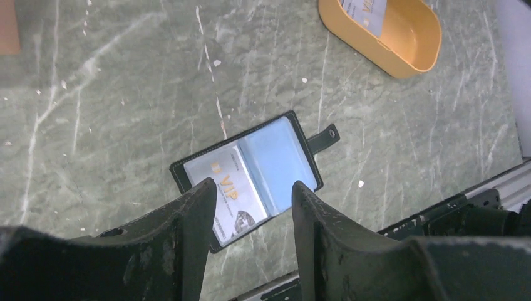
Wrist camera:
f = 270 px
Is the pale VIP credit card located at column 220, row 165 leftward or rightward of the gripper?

Left, that's it.

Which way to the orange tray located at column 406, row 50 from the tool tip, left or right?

It's right for the orange tray located at column 406, row 50.

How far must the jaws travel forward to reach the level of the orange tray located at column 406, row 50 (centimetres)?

Approximately 30.6 centimetres.

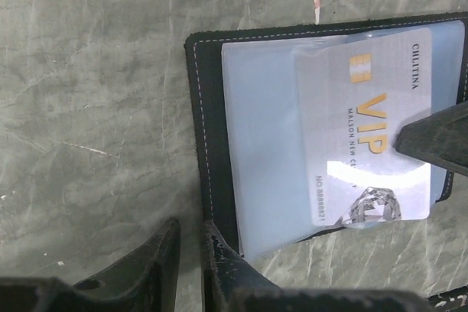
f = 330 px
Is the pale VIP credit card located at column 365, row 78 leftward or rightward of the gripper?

Right, that's it.

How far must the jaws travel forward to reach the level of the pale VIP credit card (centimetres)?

Approximately 5.1 centimetres.

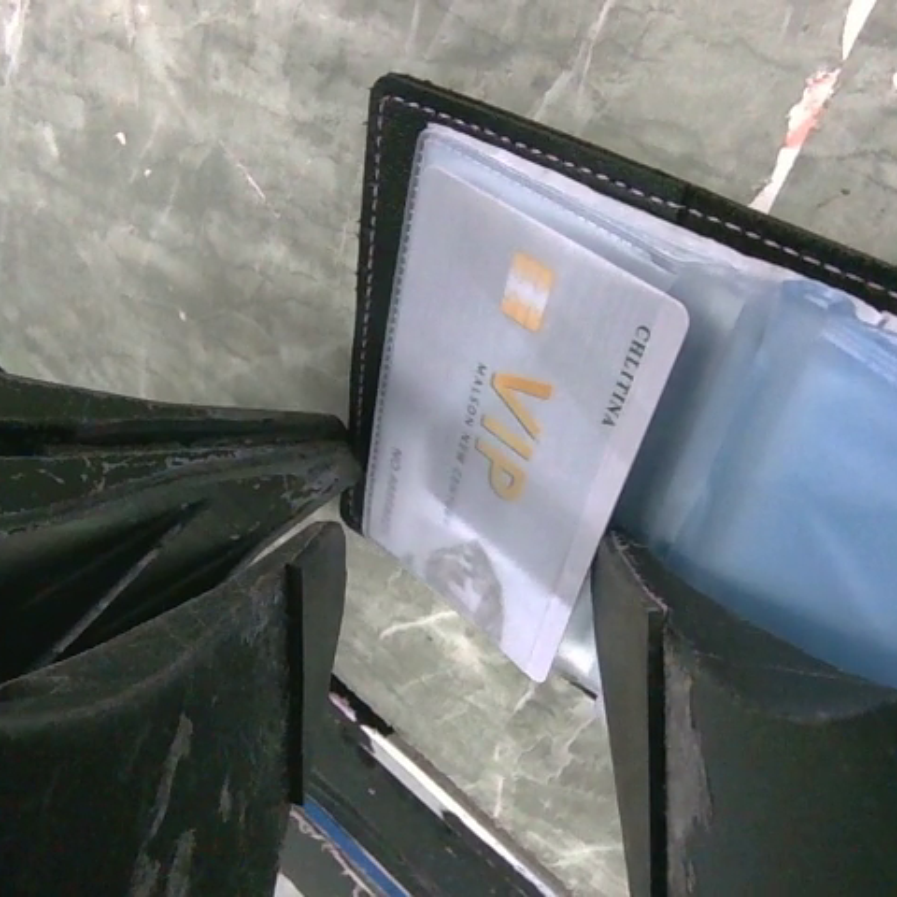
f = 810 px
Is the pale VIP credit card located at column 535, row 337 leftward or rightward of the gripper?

Right, that's it.

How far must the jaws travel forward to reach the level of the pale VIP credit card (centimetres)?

Approximately 1.6 centimetres.

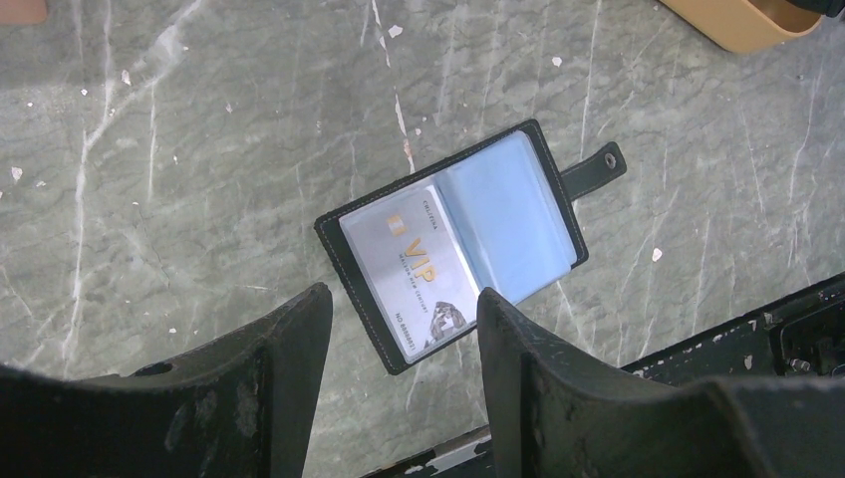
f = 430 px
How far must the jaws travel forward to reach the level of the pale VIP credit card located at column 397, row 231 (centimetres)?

Approximately 8.2 centimetres.

